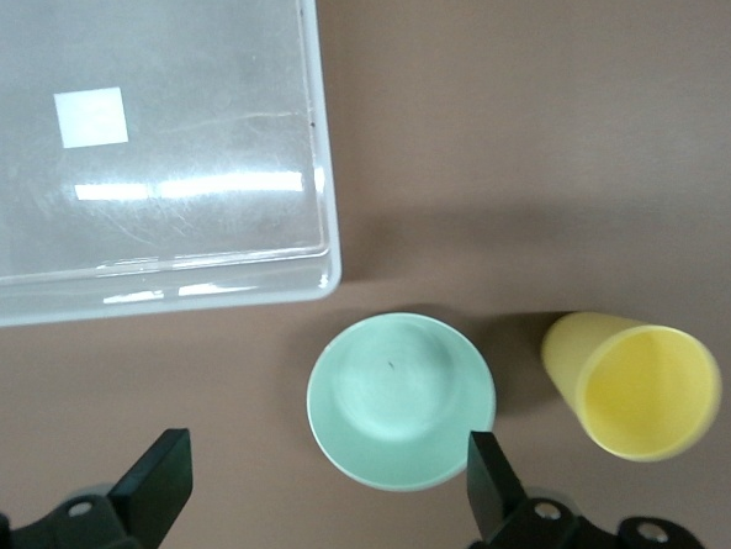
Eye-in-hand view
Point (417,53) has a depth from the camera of 31.1 cm.
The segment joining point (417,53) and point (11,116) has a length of 27.3 cm.
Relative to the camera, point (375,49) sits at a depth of 31.0 cm.
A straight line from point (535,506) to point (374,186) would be 24.5 cm long.
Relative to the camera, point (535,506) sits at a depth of 10.7 cm.
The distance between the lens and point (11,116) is 31.5 cm.
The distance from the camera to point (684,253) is 33.0 cm.
